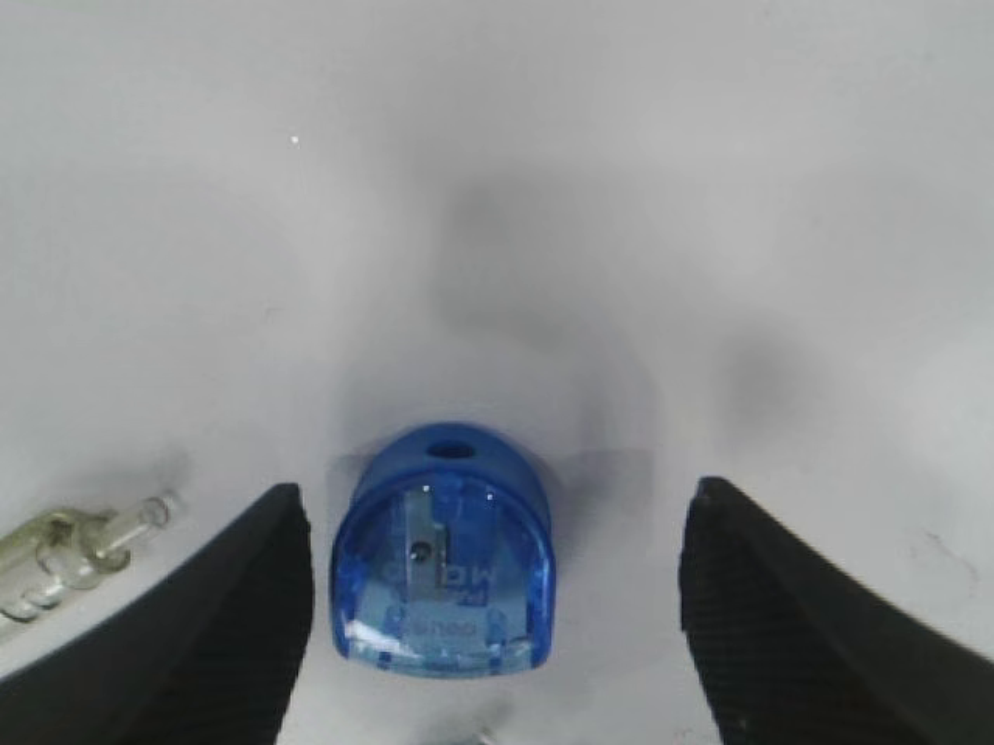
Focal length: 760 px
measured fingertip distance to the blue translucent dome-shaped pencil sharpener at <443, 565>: 0.5 inches.
